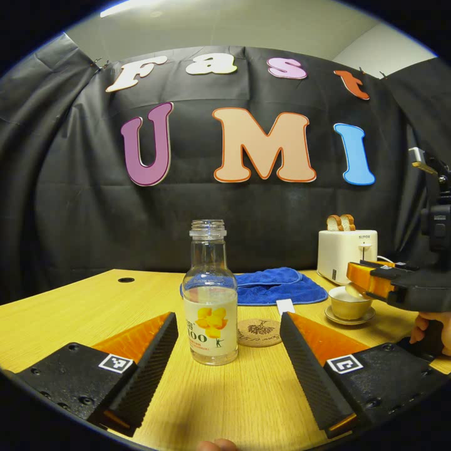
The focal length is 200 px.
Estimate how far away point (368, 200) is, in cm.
65.1
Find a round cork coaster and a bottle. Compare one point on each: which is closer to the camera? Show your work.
Round cork coaster: pixel (257, 332), depth ≈ 27.2 cm
Bottle: pixel (209, 280), depth ≈ 18.8 cm
Depths: 18.8 < 27.2
Answer: bottle
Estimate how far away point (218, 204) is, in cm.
63.9
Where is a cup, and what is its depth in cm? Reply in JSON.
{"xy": [351, 305], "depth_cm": 25.1}
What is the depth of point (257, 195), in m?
0.64
